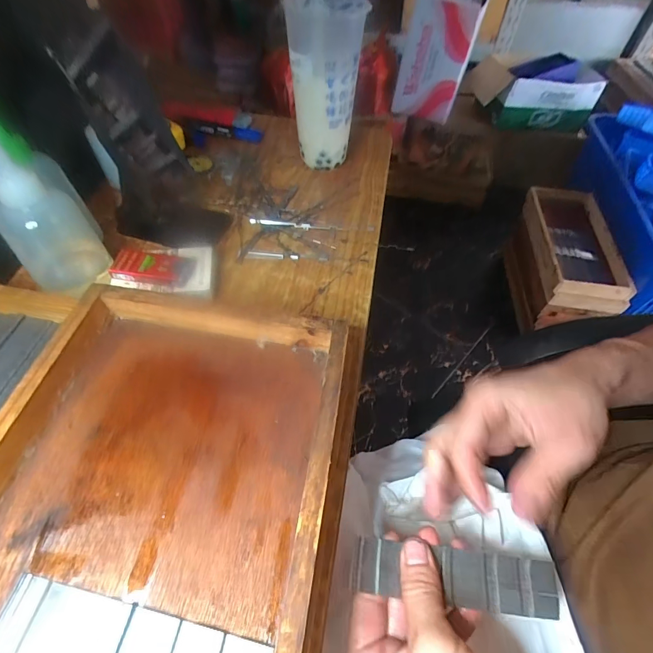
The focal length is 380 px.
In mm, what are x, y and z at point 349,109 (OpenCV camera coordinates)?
(27, -249, 432)

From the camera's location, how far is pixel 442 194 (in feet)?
5.106

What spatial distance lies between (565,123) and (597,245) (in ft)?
2.307

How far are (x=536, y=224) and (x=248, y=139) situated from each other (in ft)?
3.712

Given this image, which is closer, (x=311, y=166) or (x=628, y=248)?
(x=311, y=166)

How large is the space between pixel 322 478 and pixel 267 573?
2.30 inches

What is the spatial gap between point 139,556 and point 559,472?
25.2cm

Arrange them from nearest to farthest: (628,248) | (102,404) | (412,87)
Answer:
(102,404) < (628,248) < (412,87)

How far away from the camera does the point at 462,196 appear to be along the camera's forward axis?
158.4cm

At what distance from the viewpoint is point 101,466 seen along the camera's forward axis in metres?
0.232

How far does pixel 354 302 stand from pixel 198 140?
0.351 meters

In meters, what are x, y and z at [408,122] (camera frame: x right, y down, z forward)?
(0.346, -0.859, 1.581)

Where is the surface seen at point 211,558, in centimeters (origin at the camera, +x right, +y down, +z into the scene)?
(-6.3, 12.8, 20.7)

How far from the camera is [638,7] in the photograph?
5.601 feet

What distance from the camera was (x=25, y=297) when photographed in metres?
0.315

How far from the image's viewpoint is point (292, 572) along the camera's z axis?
182mm

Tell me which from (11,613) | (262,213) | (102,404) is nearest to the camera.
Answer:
(11,613)

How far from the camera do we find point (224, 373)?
0.274 metres

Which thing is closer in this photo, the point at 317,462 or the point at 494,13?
the point at 317,462

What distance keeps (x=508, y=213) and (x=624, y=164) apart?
0.422m

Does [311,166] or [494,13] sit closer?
[311,166]

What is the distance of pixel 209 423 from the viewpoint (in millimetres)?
253

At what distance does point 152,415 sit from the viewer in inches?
9.97
